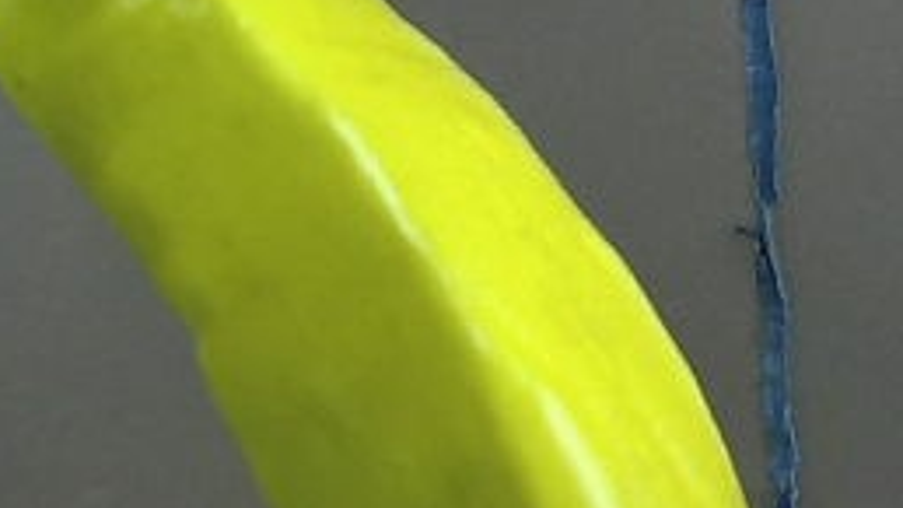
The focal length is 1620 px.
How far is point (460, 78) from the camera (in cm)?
14.5
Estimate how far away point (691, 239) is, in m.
0.400
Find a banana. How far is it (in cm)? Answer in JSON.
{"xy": [460, 404], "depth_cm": 12.1}
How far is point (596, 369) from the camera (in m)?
0.125
